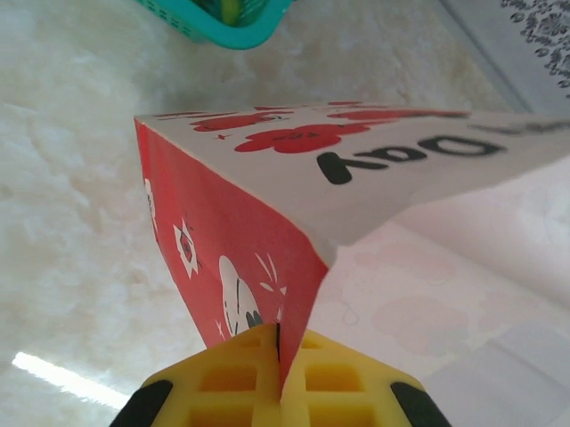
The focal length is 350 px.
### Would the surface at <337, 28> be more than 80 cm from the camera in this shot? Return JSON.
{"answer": false}

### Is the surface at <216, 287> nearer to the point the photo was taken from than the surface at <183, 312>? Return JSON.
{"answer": true}

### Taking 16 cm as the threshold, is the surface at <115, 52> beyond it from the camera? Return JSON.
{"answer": true}

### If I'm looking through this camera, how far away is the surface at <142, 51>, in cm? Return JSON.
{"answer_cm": 30.6}

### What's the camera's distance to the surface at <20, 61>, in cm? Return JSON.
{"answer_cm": 27.3}

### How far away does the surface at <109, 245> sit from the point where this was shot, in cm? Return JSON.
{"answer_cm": 30.5}

